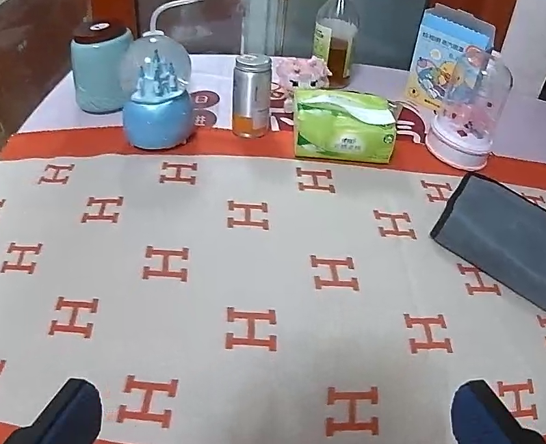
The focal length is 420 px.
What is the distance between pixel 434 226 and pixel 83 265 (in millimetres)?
411

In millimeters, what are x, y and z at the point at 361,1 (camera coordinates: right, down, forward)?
(184, -469, 789)

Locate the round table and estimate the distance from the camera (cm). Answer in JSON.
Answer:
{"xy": [206, 294], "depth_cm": 40.3}

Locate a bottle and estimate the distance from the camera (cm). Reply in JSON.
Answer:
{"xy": [334, 34], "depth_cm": 66.0}

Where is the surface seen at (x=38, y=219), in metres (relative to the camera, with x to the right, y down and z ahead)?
(-0.285, -0.009, 0.459)

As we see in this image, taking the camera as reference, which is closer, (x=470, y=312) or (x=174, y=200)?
(x=470, y=312)

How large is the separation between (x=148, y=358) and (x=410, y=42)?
843mm

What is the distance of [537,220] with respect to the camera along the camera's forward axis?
51.1 centimetres

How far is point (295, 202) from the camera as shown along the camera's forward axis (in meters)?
0.504

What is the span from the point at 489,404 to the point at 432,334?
12.56 inches

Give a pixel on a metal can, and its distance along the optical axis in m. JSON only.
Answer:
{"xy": [252, 96], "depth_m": 0.556}

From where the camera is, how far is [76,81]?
595 millimetres

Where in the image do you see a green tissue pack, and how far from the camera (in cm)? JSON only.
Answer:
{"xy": [343, 133], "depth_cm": 53.5}

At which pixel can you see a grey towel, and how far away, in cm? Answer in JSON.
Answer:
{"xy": [535, 260], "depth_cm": 44.9}

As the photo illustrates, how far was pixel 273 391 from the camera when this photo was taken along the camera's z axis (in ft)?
1.104

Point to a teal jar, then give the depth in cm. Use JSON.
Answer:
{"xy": [100, 68], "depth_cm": 57.3}

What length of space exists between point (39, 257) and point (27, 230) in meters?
0.052

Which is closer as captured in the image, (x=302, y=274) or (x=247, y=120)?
(x=302, y=274)

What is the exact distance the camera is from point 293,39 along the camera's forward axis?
2.808ft

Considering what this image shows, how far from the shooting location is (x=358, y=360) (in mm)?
362

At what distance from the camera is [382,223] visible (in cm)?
49.1

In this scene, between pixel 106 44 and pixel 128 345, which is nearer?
pixel 128 345

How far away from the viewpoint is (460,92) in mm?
534
